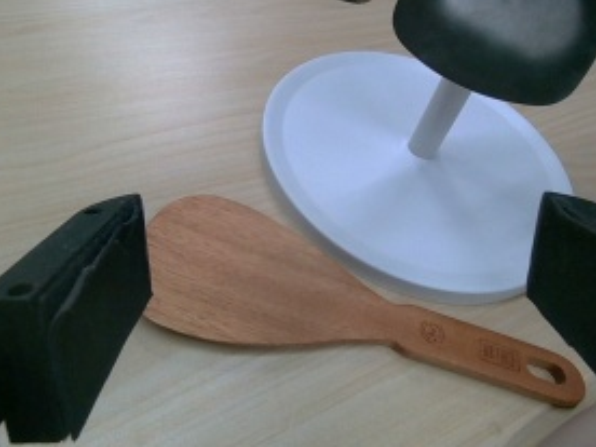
- Suppose the image is cut in two down the middle and only the left piece is saved. Is the reddish-brown handle at pixel (437, 340) in the saved piece?
[A] no
[B] yes
- [A]
- Panning which way, right or left, would be a mistake if you want the reddish-brown handle at pixel (437, 340) centred in the shot?
[A] left
[B] right
- [A]
